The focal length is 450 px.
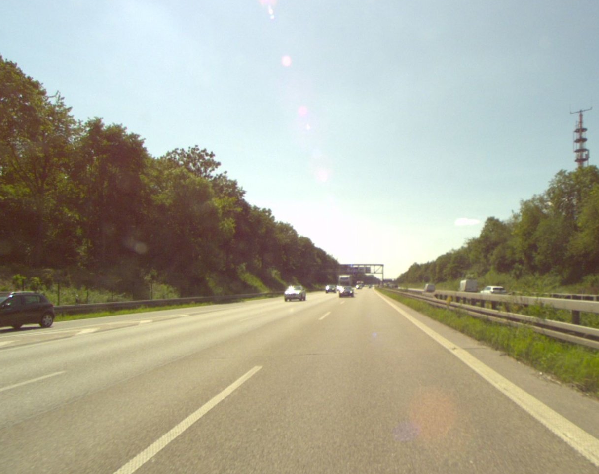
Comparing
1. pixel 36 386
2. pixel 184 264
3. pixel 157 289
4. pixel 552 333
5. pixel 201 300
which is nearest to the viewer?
pixel 552 333

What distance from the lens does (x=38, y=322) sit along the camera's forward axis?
20.8 metres

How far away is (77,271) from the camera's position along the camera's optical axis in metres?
40.9

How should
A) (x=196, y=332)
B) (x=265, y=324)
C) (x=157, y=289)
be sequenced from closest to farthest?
(x=196, y=332) → (x=265, y=324) → (x=157, y=289)

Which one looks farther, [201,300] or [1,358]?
[201,300]

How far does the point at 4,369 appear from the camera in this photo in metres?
10.6

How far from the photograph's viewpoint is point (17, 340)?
16653 mm

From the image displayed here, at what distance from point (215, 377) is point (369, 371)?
9.50 feet

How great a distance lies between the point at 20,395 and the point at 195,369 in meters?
2.85

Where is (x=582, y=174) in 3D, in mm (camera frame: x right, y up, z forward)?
(39487, 8698, 58662)

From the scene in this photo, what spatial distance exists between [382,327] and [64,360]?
9.60 m

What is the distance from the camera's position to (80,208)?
1858 inches

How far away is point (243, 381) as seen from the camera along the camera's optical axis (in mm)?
7860

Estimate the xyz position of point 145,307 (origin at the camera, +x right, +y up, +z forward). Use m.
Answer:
(-10.88, -5.34, 34.27)

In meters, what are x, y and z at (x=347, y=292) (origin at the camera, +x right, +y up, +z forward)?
(6.36, -6.99, 55.43)

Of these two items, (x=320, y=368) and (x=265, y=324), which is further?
(x=265, y=324)

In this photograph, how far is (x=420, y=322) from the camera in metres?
17.8

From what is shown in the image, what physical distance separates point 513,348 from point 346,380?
3938 mm

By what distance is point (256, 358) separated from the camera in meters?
10.3

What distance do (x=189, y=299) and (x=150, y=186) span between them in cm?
1719

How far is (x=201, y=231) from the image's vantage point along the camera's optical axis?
67611mm

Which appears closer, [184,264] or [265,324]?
[265,324]

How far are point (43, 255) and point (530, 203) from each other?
2677 inches
